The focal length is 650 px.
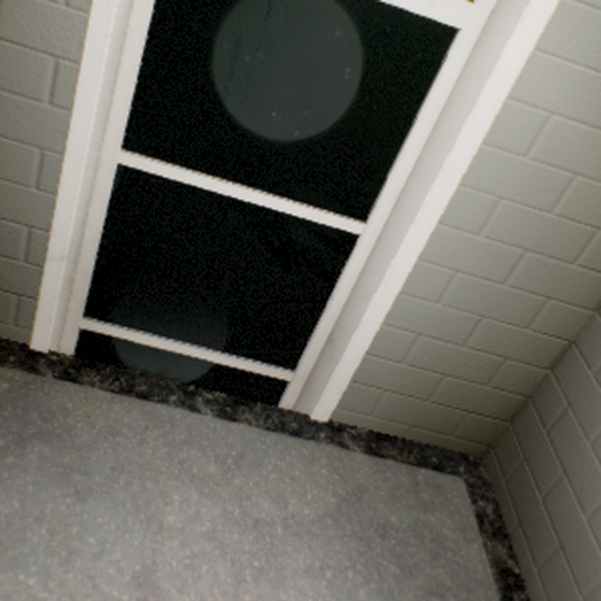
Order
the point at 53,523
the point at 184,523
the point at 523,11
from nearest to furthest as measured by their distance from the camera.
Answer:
the point at 523,11 < the point at 53,523 < the point at 184,523

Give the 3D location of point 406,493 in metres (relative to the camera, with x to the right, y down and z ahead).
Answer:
(0.43, 0.79, 2.82)

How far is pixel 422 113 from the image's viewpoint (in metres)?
2.30

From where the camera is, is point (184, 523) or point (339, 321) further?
point (339, 321)

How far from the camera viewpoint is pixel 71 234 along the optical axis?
2.34m

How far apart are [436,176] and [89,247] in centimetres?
139

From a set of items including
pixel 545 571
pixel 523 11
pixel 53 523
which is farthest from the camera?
pixel 545 571

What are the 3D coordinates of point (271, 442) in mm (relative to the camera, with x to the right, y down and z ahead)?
(-133, 581, 2758)

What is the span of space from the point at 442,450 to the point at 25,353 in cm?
191

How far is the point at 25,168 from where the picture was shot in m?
2.19

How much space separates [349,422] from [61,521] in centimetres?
134

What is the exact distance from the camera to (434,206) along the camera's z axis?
91.6 inches

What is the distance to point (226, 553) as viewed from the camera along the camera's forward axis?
2.30 m

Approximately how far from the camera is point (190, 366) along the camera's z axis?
3.03m

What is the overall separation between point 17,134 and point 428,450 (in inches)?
87.1

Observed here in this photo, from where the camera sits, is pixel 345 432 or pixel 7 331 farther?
pixel 345 432

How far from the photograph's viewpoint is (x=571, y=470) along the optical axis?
102 inches

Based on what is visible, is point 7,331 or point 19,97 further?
point 7,331

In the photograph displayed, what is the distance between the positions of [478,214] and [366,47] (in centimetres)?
73

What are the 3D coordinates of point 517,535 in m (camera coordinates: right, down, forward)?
(0.87, 0.94, 2.80)

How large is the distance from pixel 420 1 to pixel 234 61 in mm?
647

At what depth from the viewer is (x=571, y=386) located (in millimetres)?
2695

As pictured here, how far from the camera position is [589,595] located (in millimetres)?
2366
